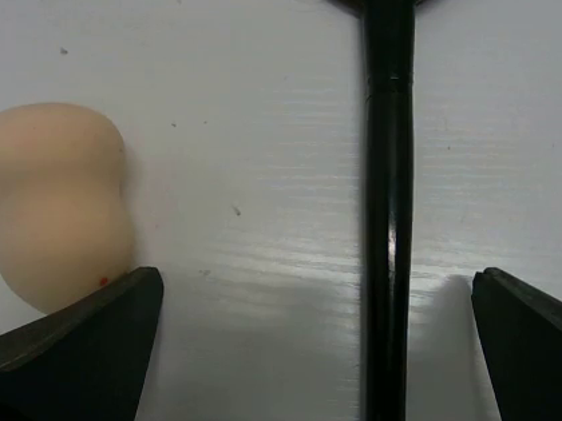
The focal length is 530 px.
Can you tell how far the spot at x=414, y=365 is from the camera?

Somewhere near 14.7 cm.

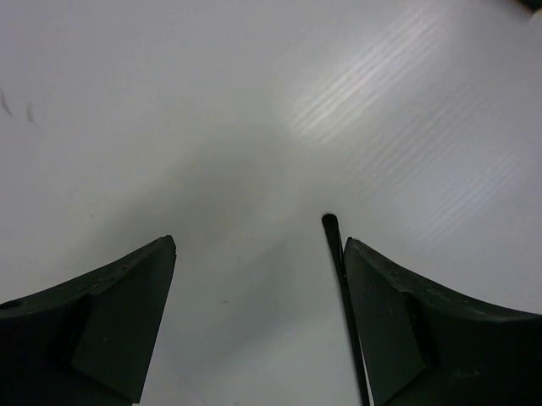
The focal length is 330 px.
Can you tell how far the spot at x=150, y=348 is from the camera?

Somewhere near 12.1 cm.

